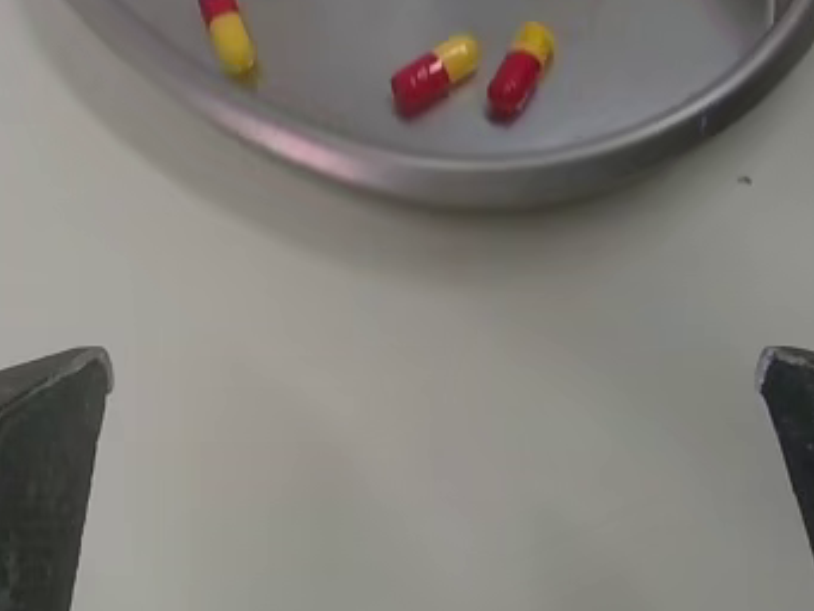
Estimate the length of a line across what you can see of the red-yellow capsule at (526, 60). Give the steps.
Actual size ≈ 2.1 cm
Edge pixels: (496, 121), (543, 27)
Size in pixels = √((543 − 496)² + (121 − 27)²) = 105 px
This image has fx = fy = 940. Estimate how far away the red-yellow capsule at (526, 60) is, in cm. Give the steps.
Distance = focal length × actual size ÷ size in pixels = 940 × 2.1 ÷ 105 = 18.8 cm
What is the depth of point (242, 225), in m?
0.179
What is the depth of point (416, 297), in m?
0.169
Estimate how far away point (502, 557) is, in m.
0.142
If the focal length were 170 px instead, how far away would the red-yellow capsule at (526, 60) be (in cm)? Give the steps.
Distance = focal length × actual size ÷ size in pixels = 170 × 2.1 ÷ 105 = 3.4 cm
